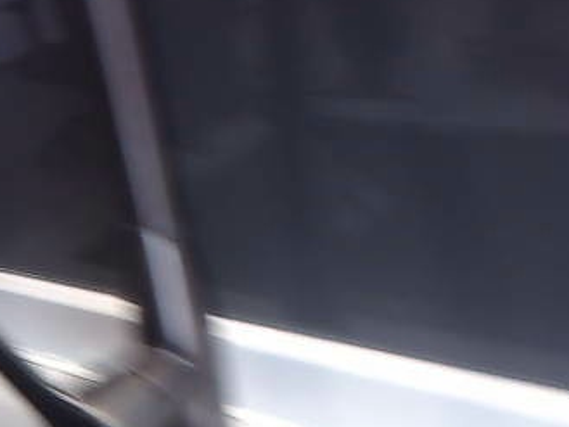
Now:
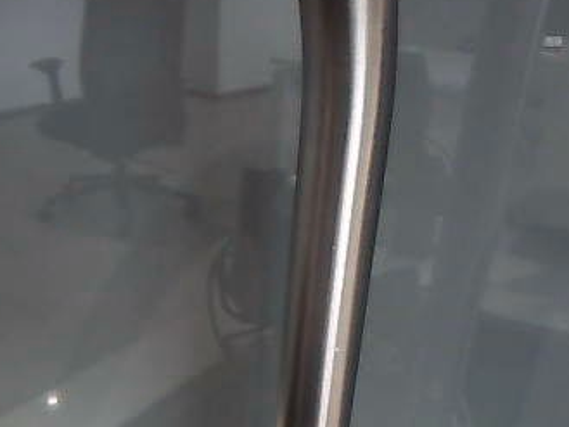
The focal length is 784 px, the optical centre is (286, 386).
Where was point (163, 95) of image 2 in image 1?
out of view
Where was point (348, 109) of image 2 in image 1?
out of view
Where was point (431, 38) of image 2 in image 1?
out of view
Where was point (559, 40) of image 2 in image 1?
out of view
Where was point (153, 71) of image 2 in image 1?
out of view
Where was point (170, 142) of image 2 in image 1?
out of view
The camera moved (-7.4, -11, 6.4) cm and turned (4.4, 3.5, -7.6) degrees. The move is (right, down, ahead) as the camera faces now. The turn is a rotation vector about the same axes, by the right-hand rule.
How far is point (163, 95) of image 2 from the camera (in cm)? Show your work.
In image 1: out of view, so can't triangulate
Depth by eye ≈ 31.7 cm
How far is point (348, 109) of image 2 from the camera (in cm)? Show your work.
In image 1: out of view, so can't triangulate
Depth by eye ≈ 19.1 cm
